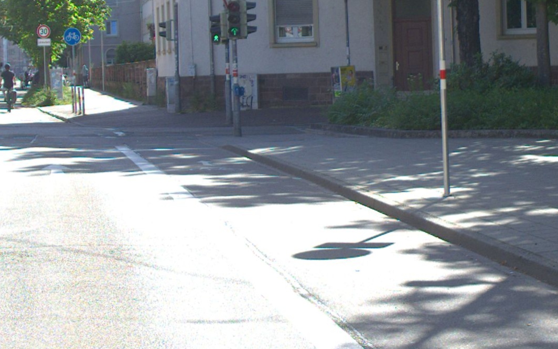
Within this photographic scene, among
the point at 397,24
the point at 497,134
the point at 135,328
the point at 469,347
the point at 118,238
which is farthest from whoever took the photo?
the point at 397,24

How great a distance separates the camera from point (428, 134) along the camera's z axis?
30122 millimetres

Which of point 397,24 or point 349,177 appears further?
point 397,24

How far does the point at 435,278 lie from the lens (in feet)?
41.1

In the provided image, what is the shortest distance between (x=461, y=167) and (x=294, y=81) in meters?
30.8

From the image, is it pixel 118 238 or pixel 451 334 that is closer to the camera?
pixel 451 334

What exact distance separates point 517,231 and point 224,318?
469 cm

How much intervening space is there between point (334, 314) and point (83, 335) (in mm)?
1575

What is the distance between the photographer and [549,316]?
10605 mm

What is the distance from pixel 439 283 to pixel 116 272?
2353 mm

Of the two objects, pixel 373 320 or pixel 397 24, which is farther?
pixel 397 24

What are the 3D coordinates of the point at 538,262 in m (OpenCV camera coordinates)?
(1.85, 0.62, 12.92)

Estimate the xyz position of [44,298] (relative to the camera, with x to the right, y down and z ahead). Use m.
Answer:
(-1.51, 0.79, 11.54)

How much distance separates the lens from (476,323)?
34.6ft

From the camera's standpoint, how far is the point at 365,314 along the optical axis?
35.5 ft

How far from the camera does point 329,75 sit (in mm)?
52575

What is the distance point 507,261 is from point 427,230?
93.4 inches

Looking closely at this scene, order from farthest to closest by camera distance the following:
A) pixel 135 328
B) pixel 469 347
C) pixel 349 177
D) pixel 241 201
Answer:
pixel 349 177, pixel 241 201, pixel 135 328, pixel 469 347

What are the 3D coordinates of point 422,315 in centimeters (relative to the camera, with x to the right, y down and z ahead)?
(85, 83, 1070)

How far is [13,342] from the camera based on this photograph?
989cm

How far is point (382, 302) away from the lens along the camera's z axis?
1131 centimetres

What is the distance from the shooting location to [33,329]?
1011cm

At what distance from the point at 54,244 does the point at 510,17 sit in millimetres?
36834
